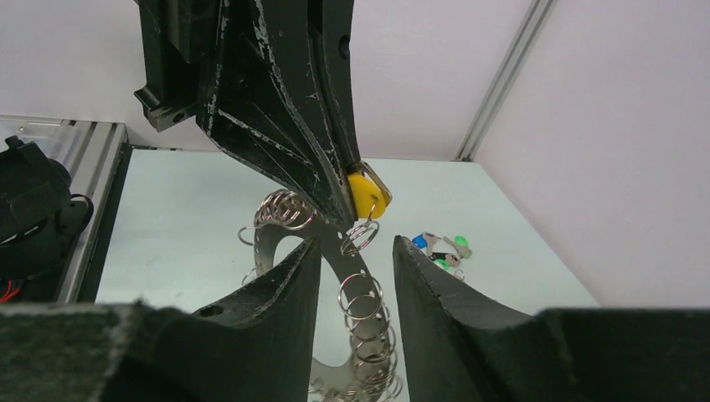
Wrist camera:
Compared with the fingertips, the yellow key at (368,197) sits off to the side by 0.005 meters right.
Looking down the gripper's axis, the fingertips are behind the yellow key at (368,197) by 0.019 meters.
